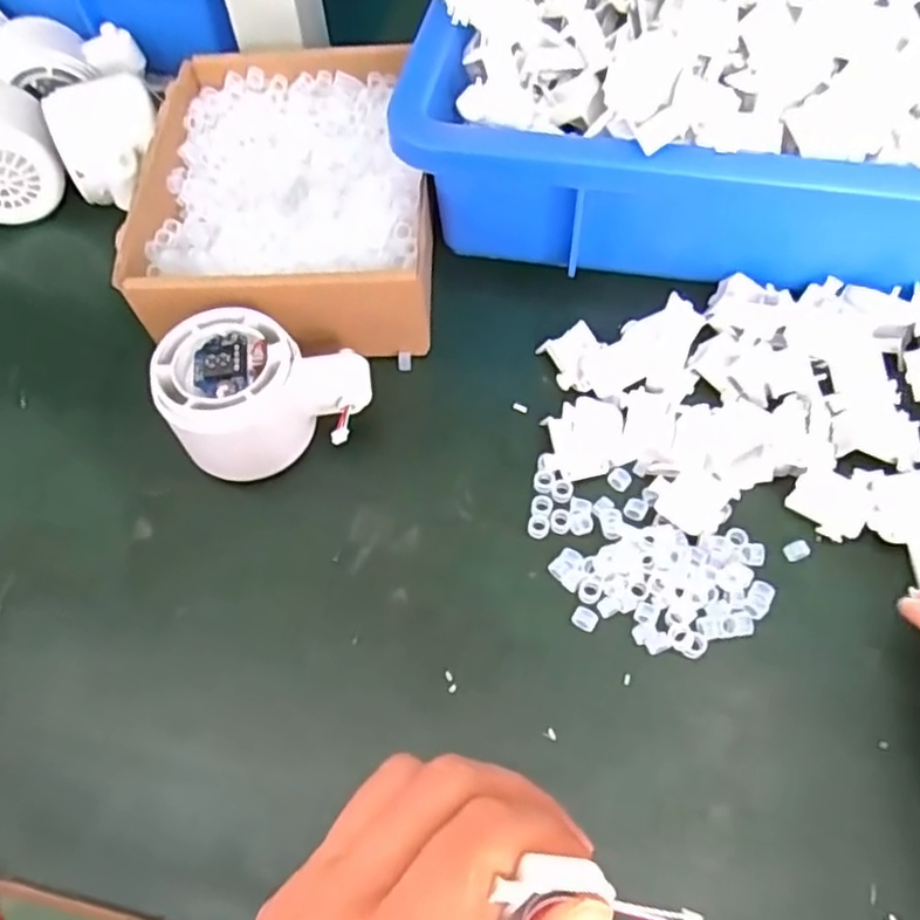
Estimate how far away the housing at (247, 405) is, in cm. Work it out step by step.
Edges: (151, 395), (372, 395)
Real size ≈ 9.4 cm
Apparent size = 372 - 151 = 221 px
Focal length ≈ 750 px
Distance from the camera = focal length · real size / apparent size = 750 · 9.4 / 221 = 31.9 cm
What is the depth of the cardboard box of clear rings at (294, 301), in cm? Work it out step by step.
Edges: (114, 239), (433, 239)
Real size ≈ 16.2 cm
Apparent size = 433 - 114 = 319 px
Distance from the camera = focal length · real size / apparent size = 750 · 16.2 / 319 = 38.1 cm
